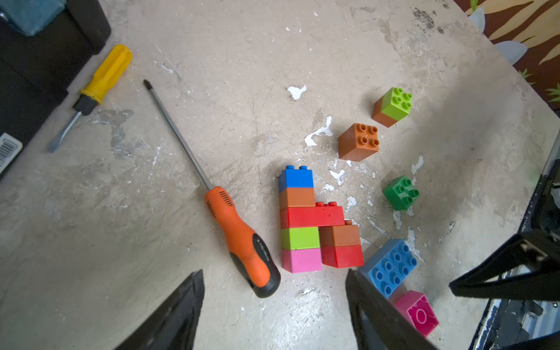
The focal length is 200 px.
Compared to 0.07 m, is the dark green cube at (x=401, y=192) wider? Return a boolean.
False
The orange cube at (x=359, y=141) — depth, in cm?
It's about 24 cm away.
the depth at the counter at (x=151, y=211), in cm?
That's 20 cm.
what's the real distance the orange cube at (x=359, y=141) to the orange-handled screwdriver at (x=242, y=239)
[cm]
Around 17 cm, point to point.
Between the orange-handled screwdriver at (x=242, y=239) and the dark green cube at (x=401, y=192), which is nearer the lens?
That would be the orange-handled screwdriver.
